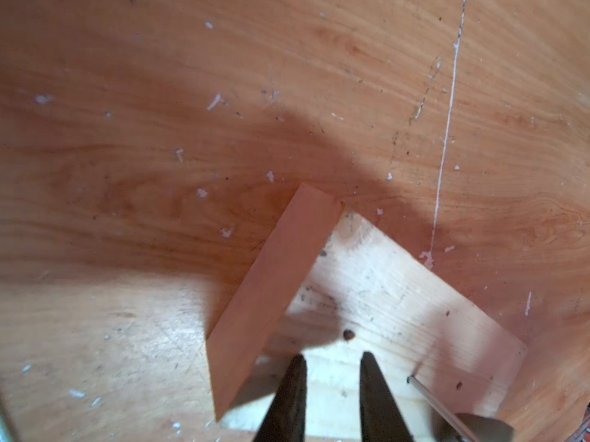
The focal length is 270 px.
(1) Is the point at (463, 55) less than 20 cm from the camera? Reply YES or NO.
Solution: YES
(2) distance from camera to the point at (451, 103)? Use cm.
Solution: Its depth is about 14.7 cm.
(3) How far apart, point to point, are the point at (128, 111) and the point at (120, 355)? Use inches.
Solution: ~3.3 in
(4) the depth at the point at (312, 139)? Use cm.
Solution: Somewhere near 12.0 cm.
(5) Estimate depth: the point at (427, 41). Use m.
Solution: Around 0.130 m.
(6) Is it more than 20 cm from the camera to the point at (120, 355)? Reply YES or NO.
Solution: NO
